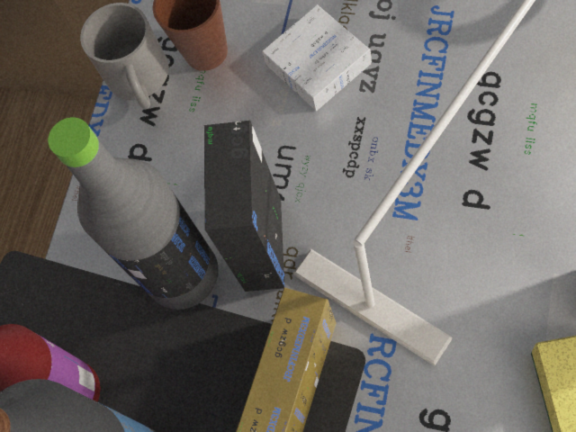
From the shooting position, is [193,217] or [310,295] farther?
[193,217]

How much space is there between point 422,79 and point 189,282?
0.329 metres

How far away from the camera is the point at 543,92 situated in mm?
887

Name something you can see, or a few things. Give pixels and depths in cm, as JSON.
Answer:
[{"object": "bottle", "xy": [136, 219], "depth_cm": 67.1}, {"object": "box", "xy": [317, 57], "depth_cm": 90.8}]

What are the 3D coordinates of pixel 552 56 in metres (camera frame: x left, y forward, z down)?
(-0.274, 0.901, -0.166)

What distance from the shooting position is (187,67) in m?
0.960

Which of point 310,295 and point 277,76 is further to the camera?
point 277,76

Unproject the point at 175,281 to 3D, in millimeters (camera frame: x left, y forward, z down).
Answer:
(102, 783, 59)

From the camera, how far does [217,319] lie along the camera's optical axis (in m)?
0.847

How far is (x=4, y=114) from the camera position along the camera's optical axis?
2.105 m

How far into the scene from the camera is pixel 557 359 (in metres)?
0.753

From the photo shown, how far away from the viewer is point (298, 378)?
731 millimetres

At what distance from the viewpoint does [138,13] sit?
2.985 feet

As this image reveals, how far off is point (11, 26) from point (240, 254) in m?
1.281

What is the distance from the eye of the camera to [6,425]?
20.66 inches

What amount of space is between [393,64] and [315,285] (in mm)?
261

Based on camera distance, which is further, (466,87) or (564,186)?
(564,186)

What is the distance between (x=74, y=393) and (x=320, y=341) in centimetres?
24.9
